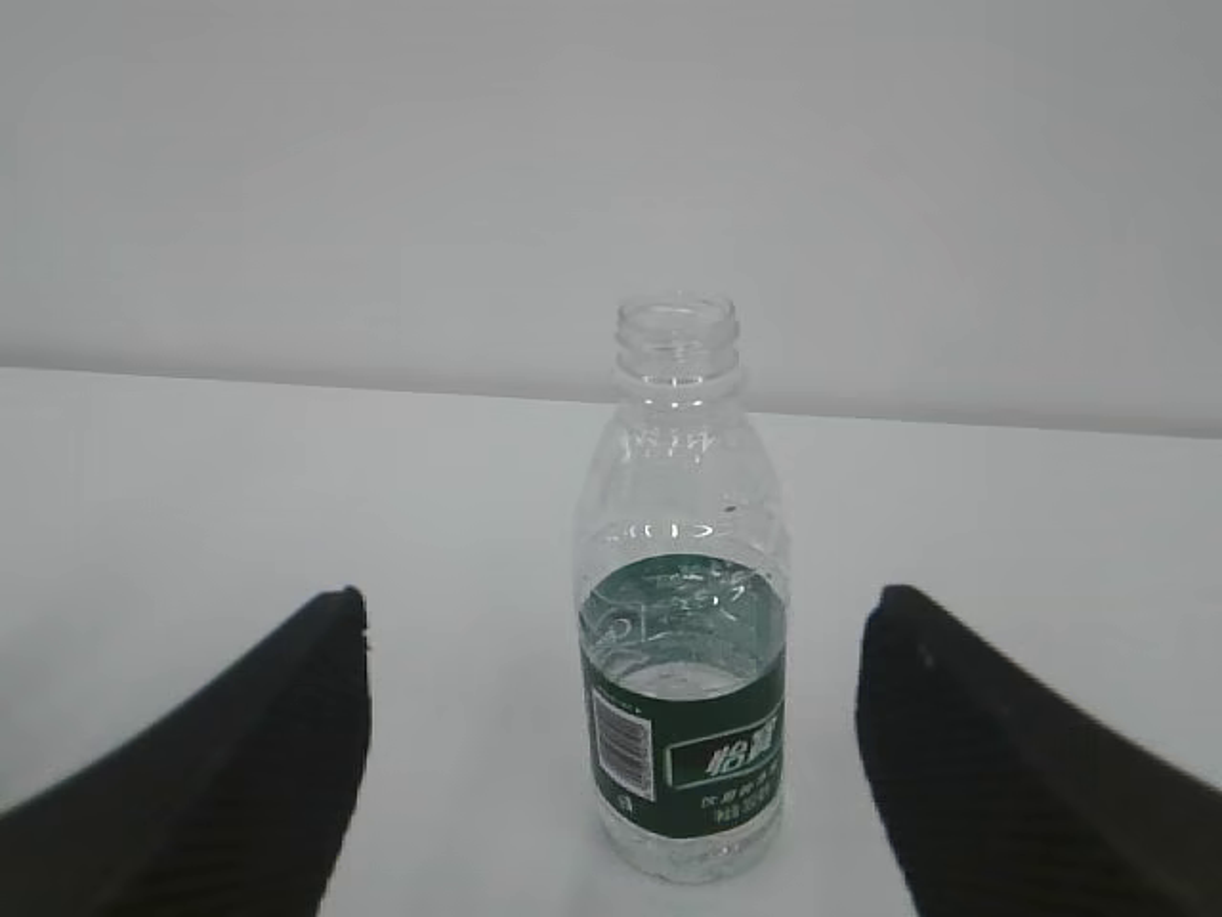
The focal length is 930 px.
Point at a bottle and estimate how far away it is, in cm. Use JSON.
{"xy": [680, 553], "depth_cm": 23.9}
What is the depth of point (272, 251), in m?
0.560
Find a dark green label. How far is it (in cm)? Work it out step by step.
Location: (690, 768)
Edge pixels: (591, 745), (782, 748)
Apparent span = √((782 - 591)² + (748 - 745)²) = 191 px
Physical span ≈ 5.5 cm
Distance from the camera = focal length × physical span / apparent span = 930 × 5.5 / 191 = 26.8 cm
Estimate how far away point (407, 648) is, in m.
0.377
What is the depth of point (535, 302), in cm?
54.8
